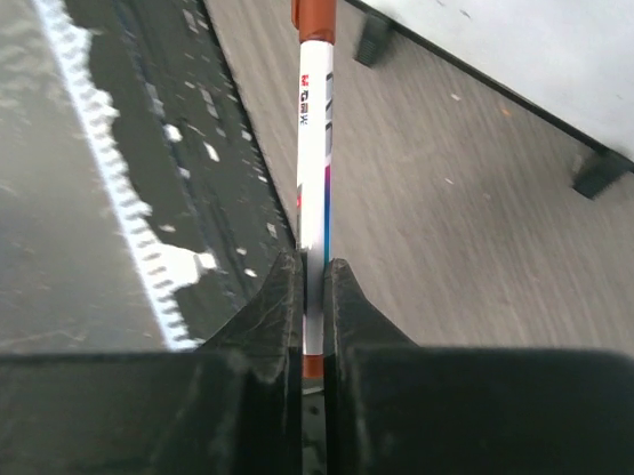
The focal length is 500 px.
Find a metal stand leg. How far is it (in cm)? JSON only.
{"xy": [607, 166], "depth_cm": 24.3}
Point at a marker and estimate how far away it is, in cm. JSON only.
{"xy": [311, 104], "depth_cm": 14.2}
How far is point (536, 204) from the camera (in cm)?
28.4
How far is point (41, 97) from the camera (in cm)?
38.4
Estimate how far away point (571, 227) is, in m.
0.279
